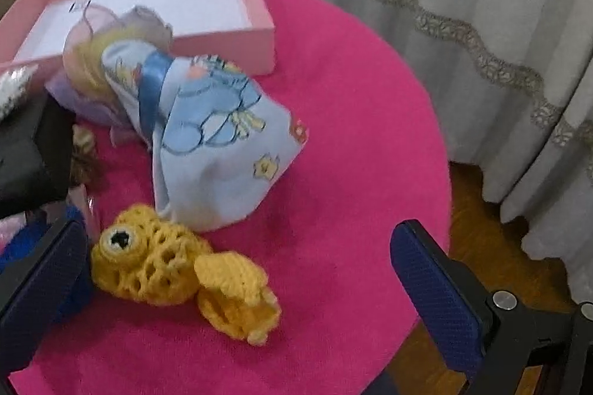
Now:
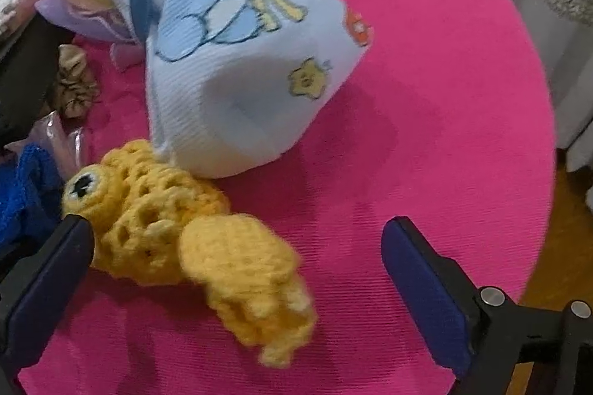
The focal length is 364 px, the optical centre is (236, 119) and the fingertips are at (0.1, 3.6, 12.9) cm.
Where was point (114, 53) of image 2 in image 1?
[113, 135]
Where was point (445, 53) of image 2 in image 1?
[365, 141]
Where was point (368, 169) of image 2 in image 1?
[305, 225]
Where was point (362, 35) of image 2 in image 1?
[301, 136]
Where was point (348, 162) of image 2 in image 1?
[290, 220]
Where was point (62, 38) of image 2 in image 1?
[71, 119]
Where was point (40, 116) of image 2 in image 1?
[70, 184]
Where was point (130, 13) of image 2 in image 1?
[138, 112]
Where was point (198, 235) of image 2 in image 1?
[207, 263]
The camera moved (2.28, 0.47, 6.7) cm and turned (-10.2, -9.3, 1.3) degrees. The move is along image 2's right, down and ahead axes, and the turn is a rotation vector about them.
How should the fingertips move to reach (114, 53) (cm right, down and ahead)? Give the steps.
In image 1: (113, 135)
Lens distortion: small
With the camera's turn undone = (113, 135) rotated by (10.2, 9.3, -1.3) degrees = (175, 72)
Disparity in x = 175 - 114 = 61 px
Pixels from centre = 175 - 236 = -61 px
Depth = (focal length × move right - pixels from centre × move ahead) / disparity = (364 × 2.28 - (-61) × 6.7) / 61 = (829.92 - (-408.7)) / 61 = 1238.62 / 61 = 20.3 cm
Right of the camera ≈ -7.2 cm
Down from the camera ≈ -3.9 cm
Offset = (right, down, depth) - fingertips = (-7.2, -3.9, 20.3) - (0.1, 3.6, 12.9) = (-7.3, -7.5, 7.4) cm
Between the fingers? no
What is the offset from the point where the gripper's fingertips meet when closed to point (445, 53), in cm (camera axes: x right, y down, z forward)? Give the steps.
In image 1: (365, 141)
Lens distortion: too large to triangulate
Depth ≈ 17.6 cm
Right of the camera ≈ 11.6 cm
Down from the camera ≈ -3.7 cm
Offset = (right, down, depth) - fingertips = (11.6, -3.7, 17.6) - (0.1, 3.6, 12.9) = (11.5, -7.3, 4.7) cm
Between the fingers? no
